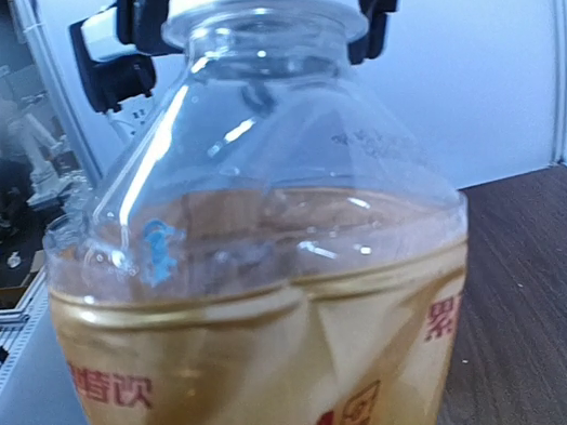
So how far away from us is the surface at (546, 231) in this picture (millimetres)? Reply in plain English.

Along the camera's viewing axis, the surface at (546, 231) is 504 millimetres out.

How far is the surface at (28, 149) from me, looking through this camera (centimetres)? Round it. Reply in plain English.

The camera is separated from the surface at (28, 149) by 112 centimetres.

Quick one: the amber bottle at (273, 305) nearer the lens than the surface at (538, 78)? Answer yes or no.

Yes.

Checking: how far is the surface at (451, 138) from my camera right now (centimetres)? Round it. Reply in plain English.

The surface at (451, 138) is at a depth of 67 centimetres.

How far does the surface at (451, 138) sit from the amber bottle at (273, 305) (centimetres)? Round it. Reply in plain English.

The straight-line distance between the amber bottle at (273, 305) and the surface at (451, 138) is 73 centimetres.

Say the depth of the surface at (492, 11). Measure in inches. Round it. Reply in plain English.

The distance from the camera to the surface at (492, 11) is 21 inches.

